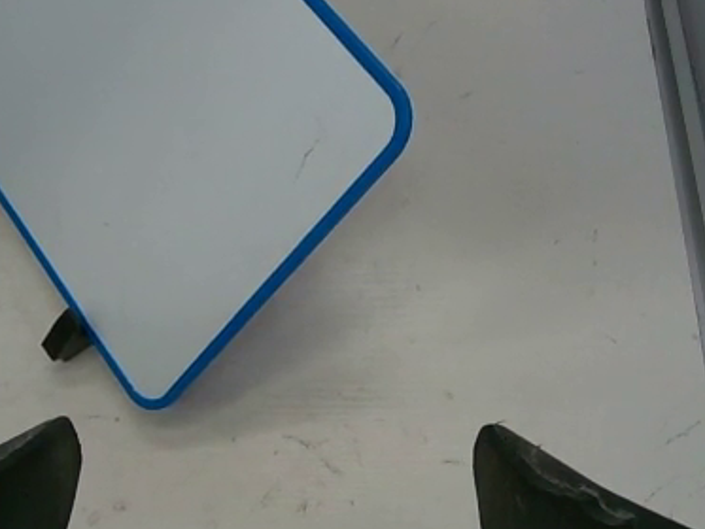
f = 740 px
The gap between the jaw tips and the whiteboard at (163, 104) is about twenty-six centimetres.
